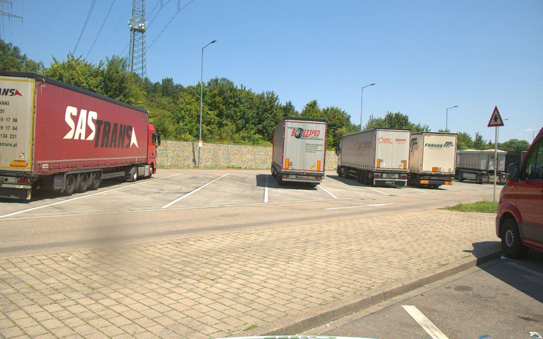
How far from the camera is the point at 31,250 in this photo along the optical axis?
298 inches

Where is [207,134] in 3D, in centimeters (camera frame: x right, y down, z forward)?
(-779, -356, 5205)

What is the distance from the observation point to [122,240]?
868cm

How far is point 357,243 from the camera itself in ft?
27.7

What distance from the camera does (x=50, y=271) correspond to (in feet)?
18.6

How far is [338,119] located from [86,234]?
6440 centimetres

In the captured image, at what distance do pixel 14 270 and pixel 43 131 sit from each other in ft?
35.1

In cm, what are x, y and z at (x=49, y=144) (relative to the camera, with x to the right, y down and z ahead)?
(-749, -71, 1512)

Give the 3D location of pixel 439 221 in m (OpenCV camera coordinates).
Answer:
(4.29, 1.38, 12.02)

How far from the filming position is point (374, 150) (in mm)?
31720

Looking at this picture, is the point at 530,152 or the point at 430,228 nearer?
the point at 530,152

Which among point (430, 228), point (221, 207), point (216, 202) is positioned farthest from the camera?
point (216, 202)

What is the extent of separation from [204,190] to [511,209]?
650 inches

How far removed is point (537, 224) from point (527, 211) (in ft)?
1.31

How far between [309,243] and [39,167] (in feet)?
35.6

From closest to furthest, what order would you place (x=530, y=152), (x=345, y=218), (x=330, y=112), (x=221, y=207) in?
(x=530, y=152)
(x=345, y=218)
(x=221, y=207)
(x=330, y=112)

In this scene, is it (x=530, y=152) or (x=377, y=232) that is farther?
(x=377, y=232)

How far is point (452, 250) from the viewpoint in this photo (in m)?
8.11

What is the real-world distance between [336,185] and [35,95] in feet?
69.0

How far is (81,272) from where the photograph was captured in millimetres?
5732

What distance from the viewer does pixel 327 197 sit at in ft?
73.0

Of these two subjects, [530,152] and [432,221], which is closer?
[530,152]

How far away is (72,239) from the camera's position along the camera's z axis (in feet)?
28.4
